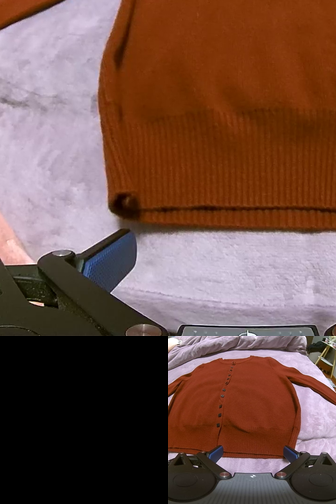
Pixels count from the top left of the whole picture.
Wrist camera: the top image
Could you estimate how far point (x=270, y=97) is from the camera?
23.2 cm

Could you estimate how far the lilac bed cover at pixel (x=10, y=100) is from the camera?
31.3 cm

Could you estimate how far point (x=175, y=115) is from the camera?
24.8 cm

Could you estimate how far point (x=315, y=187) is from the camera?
21.1 cm

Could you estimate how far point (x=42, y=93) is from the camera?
30.5 cm

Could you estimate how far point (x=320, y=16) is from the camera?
25.0 cm

